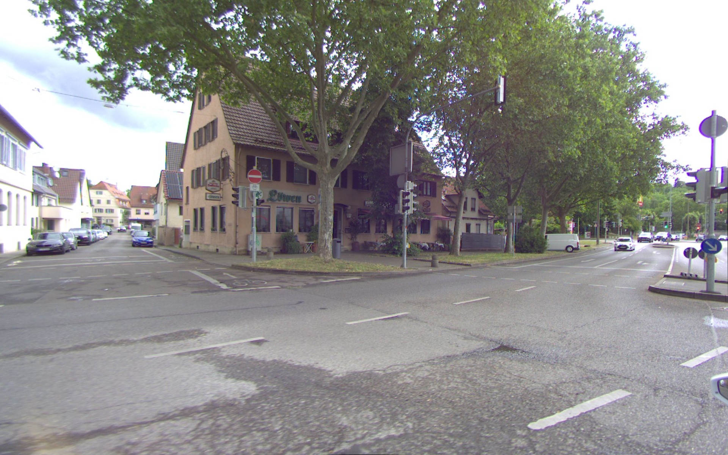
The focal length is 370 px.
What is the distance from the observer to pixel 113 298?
8234mm

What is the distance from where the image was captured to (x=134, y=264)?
15.6 metres

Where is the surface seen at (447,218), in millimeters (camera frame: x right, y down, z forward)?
(7907, -1122, 36503)

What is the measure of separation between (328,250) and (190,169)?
18046 mm

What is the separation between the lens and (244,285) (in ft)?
34.8

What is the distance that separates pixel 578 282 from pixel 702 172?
440 cm

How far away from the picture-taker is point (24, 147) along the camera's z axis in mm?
29111

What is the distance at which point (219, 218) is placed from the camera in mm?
24476

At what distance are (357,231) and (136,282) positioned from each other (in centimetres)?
1884

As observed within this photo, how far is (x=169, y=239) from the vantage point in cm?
3630

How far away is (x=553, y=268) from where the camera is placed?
16.2 metres

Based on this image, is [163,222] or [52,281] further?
[163,222]

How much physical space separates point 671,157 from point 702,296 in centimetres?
2879

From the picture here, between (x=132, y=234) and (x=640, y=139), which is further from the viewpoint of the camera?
(x=132, y=234)

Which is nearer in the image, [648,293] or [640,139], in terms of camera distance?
[648,293]

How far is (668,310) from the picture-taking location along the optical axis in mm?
7593

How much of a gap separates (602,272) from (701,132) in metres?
6.44

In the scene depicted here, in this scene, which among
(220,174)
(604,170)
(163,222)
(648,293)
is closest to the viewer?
(648,293)

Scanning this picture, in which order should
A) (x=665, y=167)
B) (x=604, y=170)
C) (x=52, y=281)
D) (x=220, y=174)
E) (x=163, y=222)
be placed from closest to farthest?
(x=52, y=281), (x=220, y=174), (x=604, y=170), (x=665, y=167), (x=163, y=222)

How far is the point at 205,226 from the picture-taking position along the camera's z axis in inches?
1038

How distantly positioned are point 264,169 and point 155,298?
16359 millimetres

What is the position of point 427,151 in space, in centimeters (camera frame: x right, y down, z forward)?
(385, -482, 2361)

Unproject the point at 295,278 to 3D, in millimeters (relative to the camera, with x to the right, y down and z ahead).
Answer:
(-2296, 1497, 11973)
